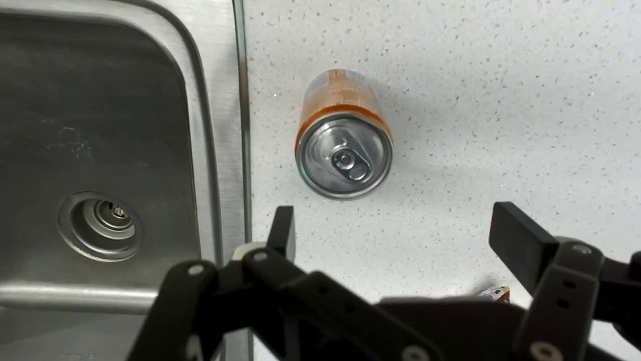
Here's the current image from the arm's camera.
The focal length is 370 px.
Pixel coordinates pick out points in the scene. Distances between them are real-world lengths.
Question: Distance of pixel (132, 25) relative to pixel (96, 222)? Reply in plain English.
Answer: The straight-line distance between pixel (96, 222) and pixel (132, 25) is 0.38 metres.

Question: How far into the scene is pixel (96, 222), counting from the camera? Reply in plain English.
Answer: Measured from the camera, pixel (96, 222) is 0.54 metres away.

Question: Can you measure pixel (179, 69) to pixel (298, 97)? Reply in plain English.
Answer: In the real scene, pixel (179, 69) and pixel (298, 97) are separated by 0.09 metres, point to point.

Question: More than 0.2 metres between the camera and pixel (298, 97)?
Answer: Yes

Question: How far into the scene is pixel (23, 176), counting from the camera? Reply in plain English.
Answer: The camera is separated from pixel (23, 176) by 0.46 metres.

